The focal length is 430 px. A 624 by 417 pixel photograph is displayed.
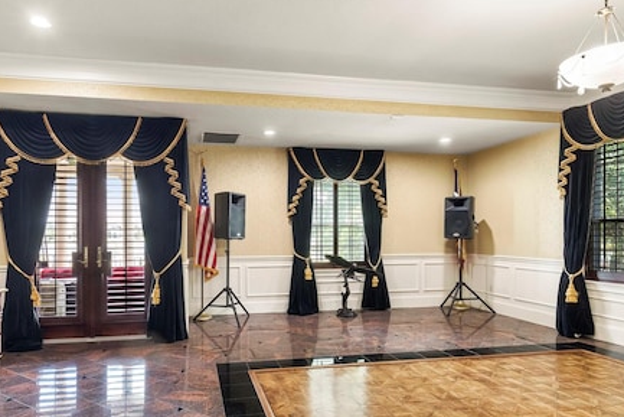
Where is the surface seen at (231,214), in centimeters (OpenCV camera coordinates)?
(-109, 8, 557)

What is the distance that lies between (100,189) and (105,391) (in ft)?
8.02

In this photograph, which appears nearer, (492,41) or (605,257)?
(492,41)

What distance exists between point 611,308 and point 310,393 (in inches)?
150

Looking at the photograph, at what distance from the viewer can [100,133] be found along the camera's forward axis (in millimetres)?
4601

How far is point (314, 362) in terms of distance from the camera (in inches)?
158

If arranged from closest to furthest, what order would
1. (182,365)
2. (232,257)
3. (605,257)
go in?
(182,365), (605,257), (232,257)

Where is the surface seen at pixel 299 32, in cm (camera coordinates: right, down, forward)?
(-12, -146, 363)

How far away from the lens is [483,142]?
648 centimetres

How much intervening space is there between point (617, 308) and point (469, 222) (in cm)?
209

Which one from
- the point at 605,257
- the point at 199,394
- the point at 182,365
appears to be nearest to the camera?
the point at 199,394

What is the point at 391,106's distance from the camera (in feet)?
16.4

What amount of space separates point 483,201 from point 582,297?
2.20 metres

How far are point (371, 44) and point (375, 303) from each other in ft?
13.7

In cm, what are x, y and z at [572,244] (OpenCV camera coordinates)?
(304, 44, 533)

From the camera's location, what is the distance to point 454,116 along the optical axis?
5190 mm

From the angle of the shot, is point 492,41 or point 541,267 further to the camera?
point 541,267

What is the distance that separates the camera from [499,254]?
21.9 feet

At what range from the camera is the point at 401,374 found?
12.3 feet

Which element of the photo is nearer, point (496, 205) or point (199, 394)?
point (199, 394)

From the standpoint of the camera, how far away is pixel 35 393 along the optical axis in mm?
3063

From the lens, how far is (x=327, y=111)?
4807 mm

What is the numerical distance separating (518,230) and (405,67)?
10.4 feet
